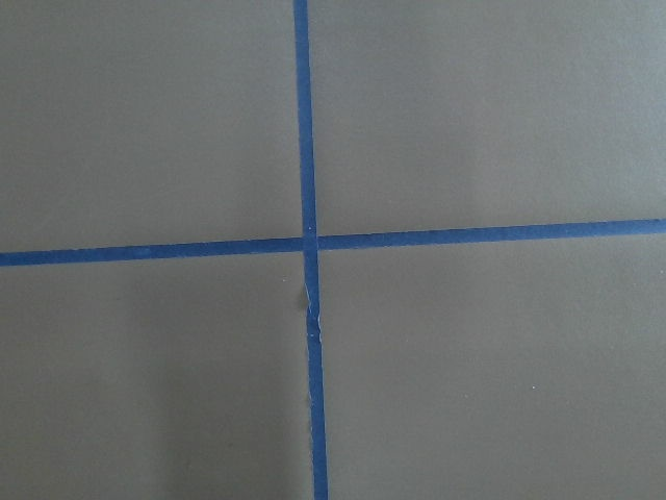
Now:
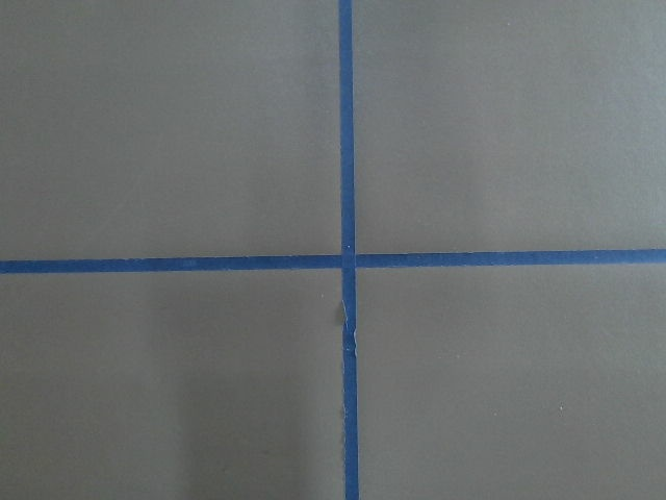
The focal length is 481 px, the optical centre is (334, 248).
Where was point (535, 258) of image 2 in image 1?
[504, 234]
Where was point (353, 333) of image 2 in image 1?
[317, 319]
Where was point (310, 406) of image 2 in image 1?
[275, 395]
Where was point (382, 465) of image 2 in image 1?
[351, 452]
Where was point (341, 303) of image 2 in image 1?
[304, 288]
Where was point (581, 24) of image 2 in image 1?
out of view
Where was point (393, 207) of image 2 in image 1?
[355, 186]
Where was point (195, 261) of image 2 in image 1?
[149, 249]
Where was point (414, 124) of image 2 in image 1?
[375, 97]
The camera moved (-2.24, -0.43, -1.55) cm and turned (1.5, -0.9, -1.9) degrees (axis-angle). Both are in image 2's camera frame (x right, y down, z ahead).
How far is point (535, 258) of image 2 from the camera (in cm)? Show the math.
Match in image 1: (504, 234)
Lens distortion: small
Corrected for the turn = (504, 234) rotated by (-1.5, 0.9, 1.9) degrees = (513, 252)
Parallax in x = 513 - 535 = -22 px
Pixels from centre = 513 - 334 = 179 px
Depth = (focal length * move right - pixels from centre * move ahead) / parallax = (481 * (-2.24) - 179 * (-1.55)) / (-22) = (-1077.44 - (-277.45)) / (-22) = -799.99 / (-22) = 36.4 cm
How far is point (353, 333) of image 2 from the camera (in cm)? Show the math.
Match in image 1: (317, 319)
Lens distortion: small
Corrected for the turn = (317, 319) rotated by (-1.5, 0.9, 1.9) degrees = (322, 331)
Parallax in x = 322 - 353 = -31 px
Pixels from centre = 322 - 334 = -12 px
Depth = (focal length * move right - pixels from centre * move ahead) / parallax = (481 * (-2.24) - (-12) * (-1.55)) / (-31) = (-1077.44 - 18.6) / (-31) = -1096.04 / (-31) = 35.4 cm
